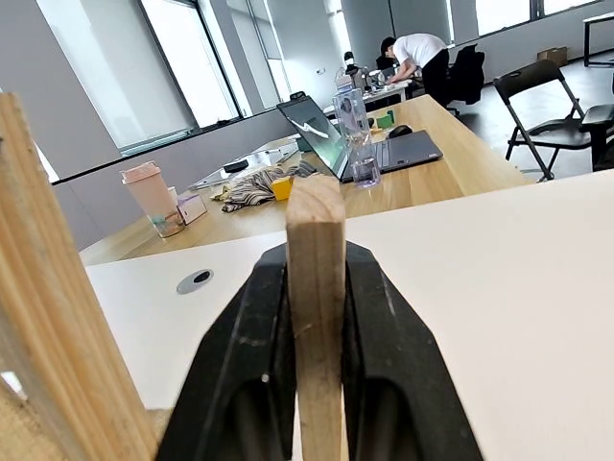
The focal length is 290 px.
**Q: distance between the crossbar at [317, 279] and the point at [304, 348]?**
21 mm

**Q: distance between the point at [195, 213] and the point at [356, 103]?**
532 mm

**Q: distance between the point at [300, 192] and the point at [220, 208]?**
825 mm

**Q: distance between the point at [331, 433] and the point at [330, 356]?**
30 mm

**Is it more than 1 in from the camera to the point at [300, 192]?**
yes

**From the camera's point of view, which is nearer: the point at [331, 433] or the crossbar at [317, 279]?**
The crossbar at [317, 279] is in front.

